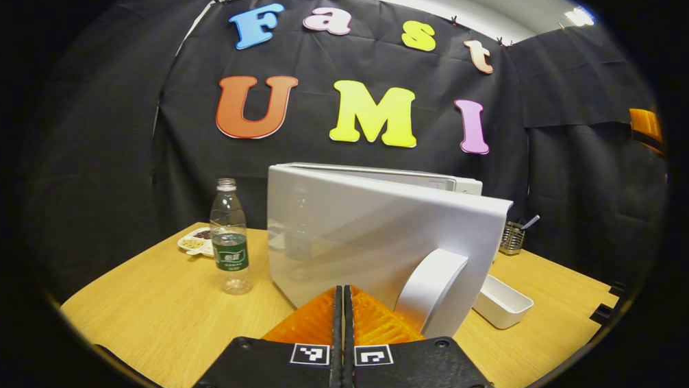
In terms of distance to the camera, which is greater: the point at (482, 163) or the point at (294, 49)?
Answer: The point at (482, 163).
hey which is further back, the point at (292, 149) or the point at (500, 321)
Answer: The point at (292, 149).
By how much does the camera's distance to the point at (246, 211) exceed its distance to the point at (508, 319)?
Answer: Approximately 53 cm.
Distance of the point at (229, 210) from the lens?
Answer: Approximately 29 cm.
